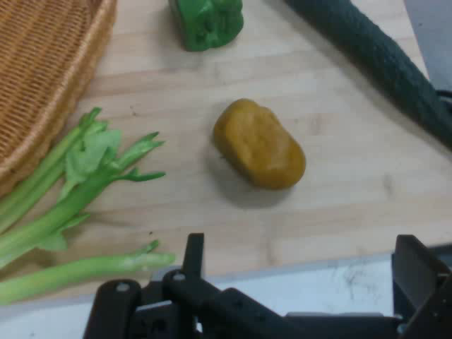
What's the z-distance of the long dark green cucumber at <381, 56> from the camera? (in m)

0.416

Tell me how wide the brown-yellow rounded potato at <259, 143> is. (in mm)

56

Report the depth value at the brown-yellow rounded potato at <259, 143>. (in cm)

36.5

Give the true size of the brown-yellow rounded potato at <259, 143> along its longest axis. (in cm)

9.0

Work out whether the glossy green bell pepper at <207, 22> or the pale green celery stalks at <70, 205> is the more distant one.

glossy green bell pepper

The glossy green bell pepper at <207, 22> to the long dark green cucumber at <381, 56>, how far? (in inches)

6.7

